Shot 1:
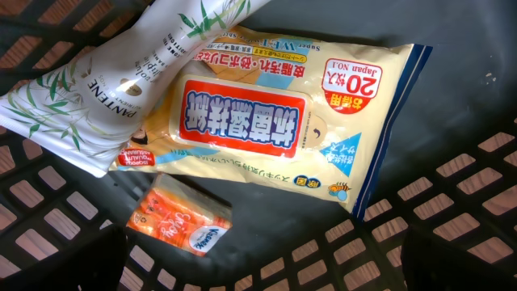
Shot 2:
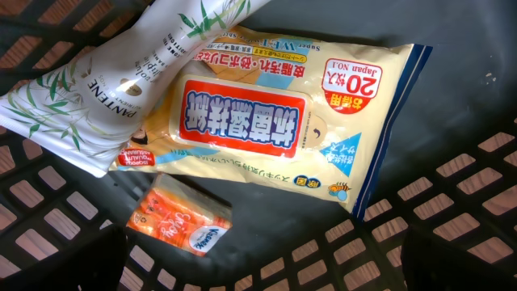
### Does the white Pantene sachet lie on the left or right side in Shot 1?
left

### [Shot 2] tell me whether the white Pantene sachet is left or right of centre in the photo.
left

